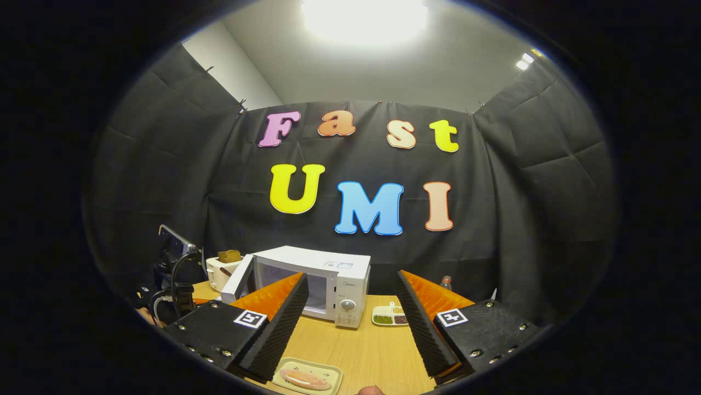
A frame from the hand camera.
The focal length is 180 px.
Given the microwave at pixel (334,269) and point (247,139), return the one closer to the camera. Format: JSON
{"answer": "microwave at pixel (334,269)"}
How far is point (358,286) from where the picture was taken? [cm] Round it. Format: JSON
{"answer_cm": 44}
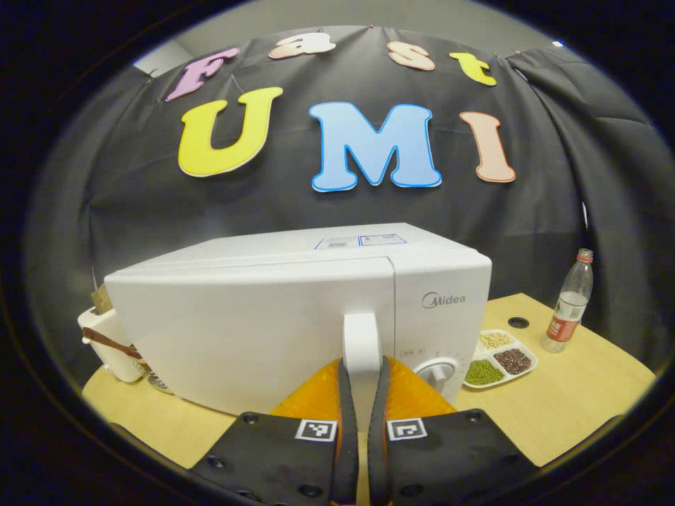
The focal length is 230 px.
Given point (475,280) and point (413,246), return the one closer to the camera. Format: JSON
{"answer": "point (475,280)"}
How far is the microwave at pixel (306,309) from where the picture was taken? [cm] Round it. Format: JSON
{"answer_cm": 16}
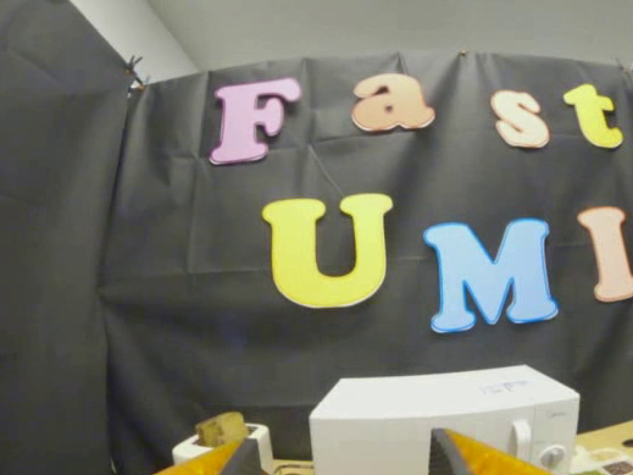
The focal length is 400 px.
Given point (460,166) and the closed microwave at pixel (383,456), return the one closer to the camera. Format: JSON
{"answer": "closed microwave at pixel (383,456)"}
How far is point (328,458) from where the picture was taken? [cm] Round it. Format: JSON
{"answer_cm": 54}
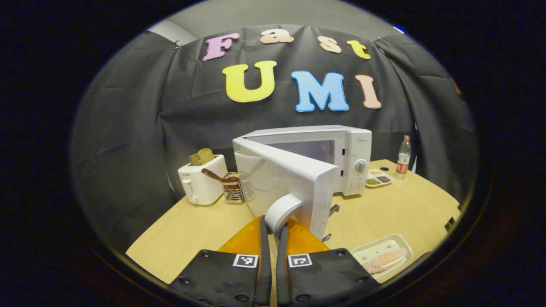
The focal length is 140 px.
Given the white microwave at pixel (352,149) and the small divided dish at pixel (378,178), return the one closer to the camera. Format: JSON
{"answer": "white microwave"}
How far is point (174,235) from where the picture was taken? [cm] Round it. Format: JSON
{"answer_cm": 28}
